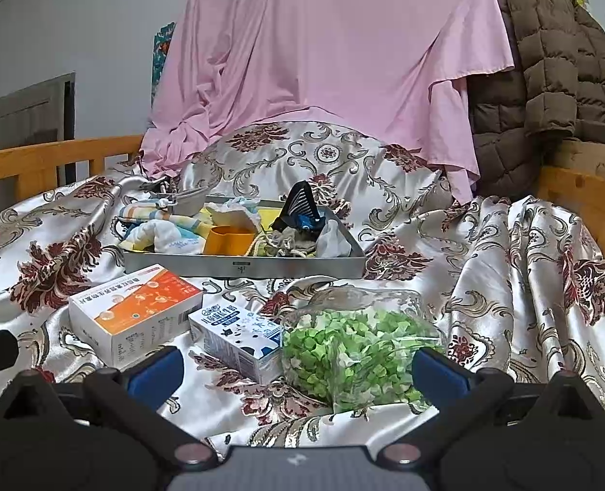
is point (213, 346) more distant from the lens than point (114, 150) No.
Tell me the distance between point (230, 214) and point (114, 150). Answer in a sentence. A string stretched from point (230, 214) to point (114, 150) would measure 23.3 in.
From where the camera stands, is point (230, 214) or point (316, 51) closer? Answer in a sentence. Looking at point (230, 214) and point (316, 51), the camera sits closer to point (230, 214).
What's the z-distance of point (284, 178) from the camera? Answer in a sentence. Point (284, 178) sits 30.6 in from the camera.
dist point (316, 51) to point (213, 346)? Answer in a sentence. Between point (316, 51) and point (213, 346), the distance is 43.7 in.
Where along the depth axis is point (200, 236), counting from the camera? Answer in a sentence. Measured from the camera, point (200, 236) is 21.4 in away.
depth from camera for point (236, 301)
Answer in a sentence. Point (236, 301) sits 17.1 in from the camera.
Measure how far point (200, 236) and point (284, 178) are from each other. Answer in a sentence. Point (200, 236) and point (284, 178) are 11.6 in apart.
